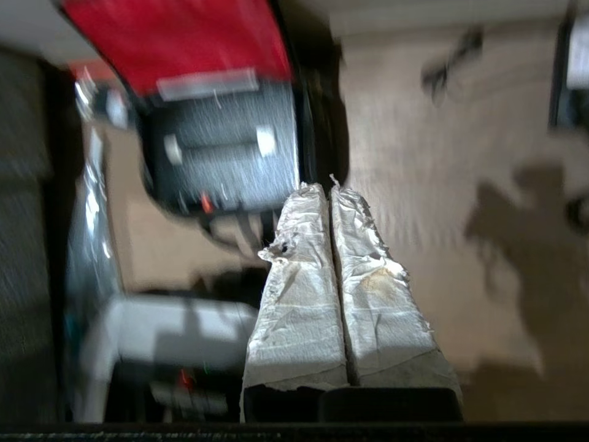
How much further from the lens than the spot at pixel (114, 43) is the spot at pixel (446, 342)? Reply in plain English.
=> It's 12.0cm farther away.
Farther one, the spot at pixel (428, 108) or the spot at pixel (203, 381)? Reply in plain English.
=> I'd go with the spot at pixel (428, 108).
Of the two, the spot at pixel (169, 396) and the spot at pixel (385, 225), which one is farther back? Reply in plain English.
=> I think the spot at pixel (385, 225).
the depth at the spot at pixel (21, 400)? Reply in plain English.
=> Roughly 81.3cm.
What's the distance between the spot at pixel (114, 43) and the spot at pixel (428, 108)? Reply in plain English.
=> Just about 52.6cm.
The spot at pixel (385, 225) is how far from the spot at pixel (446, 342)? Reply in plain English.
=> I get 24.4cm.
